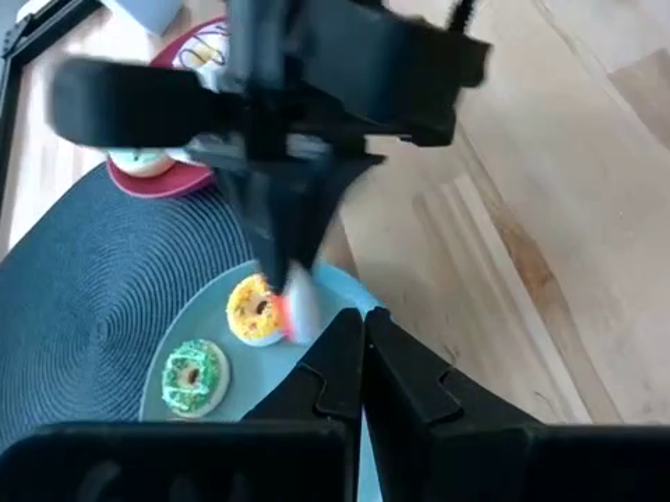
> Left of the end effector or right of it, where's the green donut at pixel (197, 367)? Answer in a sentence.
To grasp the green donut at pixel (197, 367), the jaws have to slide left.
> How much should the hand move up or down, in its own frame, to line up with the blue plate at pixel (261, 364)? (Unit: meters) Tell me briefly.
Move 0.113 meters down.
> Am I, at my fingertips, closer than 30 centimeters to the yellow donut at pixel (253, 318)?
Yes.
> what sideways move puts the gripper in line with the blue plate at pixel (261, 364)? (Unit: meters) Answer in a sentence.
Centering the tool tip on the blue plate at pixel (261, 364) calls for a sideways translation of 0.053 meters left.
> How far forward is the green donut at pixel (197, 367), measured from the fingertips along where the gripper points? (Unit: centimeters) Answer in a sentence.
Projected onto the approach axis, the distance from the fingertips to the green donut at pixel (197, 367) comes to 15.8 centimeters.
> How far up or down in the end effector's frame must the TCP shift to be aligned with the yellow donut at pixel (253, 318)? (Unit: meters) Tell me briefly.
It's 0.082 meters down.
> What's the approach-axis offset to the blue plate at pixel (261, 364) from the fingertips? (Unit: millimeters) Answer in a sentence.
The forward distance from the fingertips along the tool axis to the blue plate at pixel (261, 364) is 157 millimeters.
